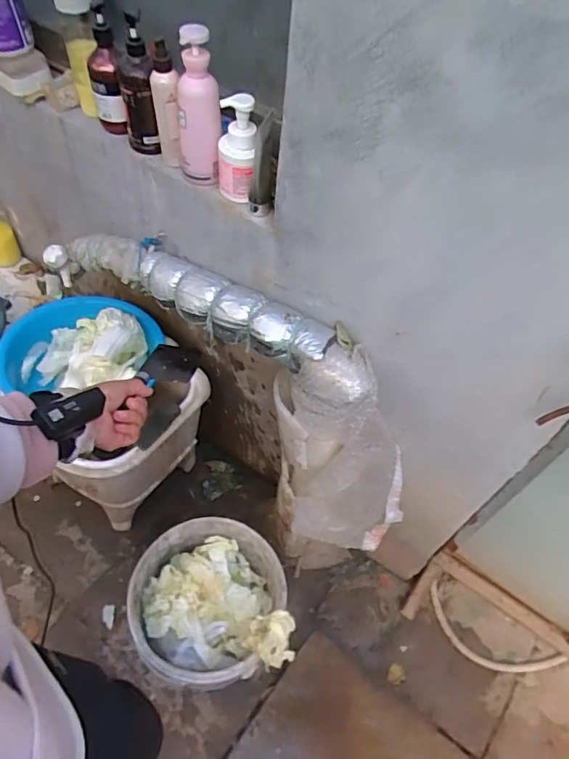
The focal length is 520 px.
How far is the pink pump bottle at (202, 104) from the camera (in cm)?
78.6
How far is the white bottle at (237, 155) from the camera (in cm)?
79.7
